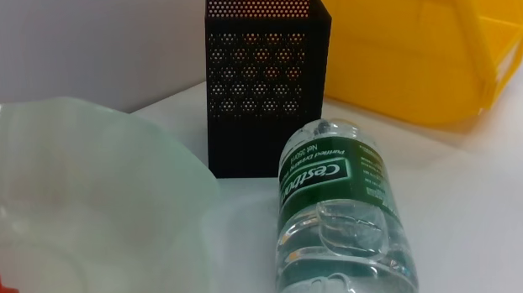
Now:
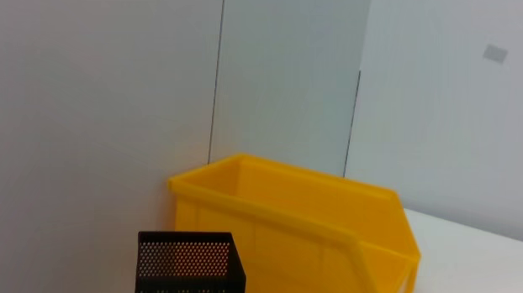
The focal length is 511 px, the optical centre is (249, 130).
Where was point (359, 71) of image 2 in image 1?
out of view
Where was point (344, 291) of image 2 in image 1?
[443, 51]
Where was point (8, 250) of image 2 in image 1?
[68, 4]
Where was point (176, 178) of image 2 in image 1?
out of view
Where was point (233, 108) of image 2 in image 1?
out of view
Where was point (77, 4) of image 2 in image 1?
out of view
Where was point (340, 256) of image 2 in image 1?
[442, 9]
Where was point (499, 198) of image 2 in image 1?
out of view
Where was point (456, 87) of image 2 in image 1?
out of view
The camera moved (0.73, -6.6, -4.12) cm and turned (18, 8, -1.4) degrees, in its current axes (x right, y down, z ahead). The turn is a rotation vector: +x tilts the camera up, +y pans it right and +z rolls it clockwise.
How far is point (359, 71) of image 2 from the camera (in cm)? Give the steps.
In image 1: out of view, so can't triangulate
Estimated depth ≈ 86.9 cm
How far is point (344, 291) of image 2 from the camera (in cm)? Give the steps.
In image 1: (443, 51)
Lens distortion: small
Without the rotation = (443, 51) rotated by (-18, -8, 1.4) degrees = (365, 217)
Disparity in y = 217 - 291 = -74 px
Pixels from centre = 217 - 130 = 87 px
Depth = (focal length * move down - pixels from centre * move ahead) / disparity = (511 * (-6.6) - 87 * (-4.12)) / (-74) = (-3372.6 - (-358.44)) / (-74) = -3014.16 / (-74) = 40.7 cm
